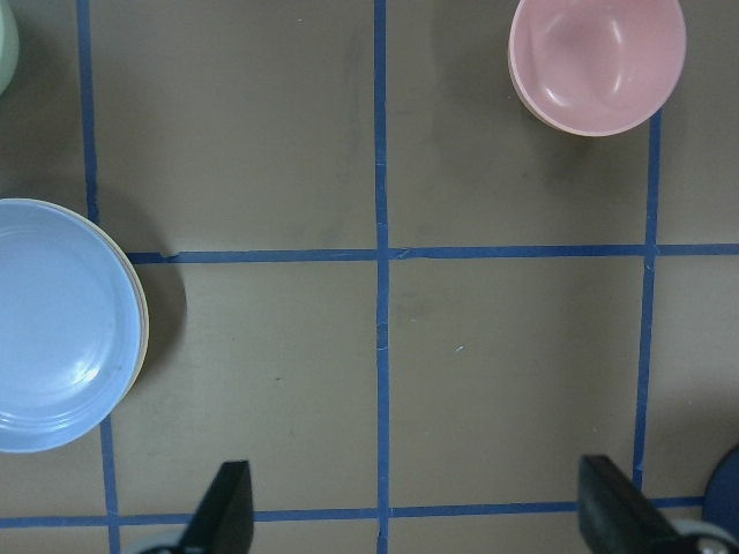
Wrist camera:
From the wrist camera view, is the pink plate seen at (594,64) on the gripper's left side?
[1] Yes [2] No
2
Could you tell me how far to the left or right the blue plate seen at (73,305) is from the fingers?
[1] 10.6 in left [2] 10.6 in right
1
Where along the depth axis is the pink plate seen at (594,64), counting from the camera?
[1] 17.7 in [2] 56.5 in [3] 31.6 in
1
Should the arm shift up or down, in the image from its camera, to be aimed at the pink plate seen at (594,64)?
[1] down [2] up
2
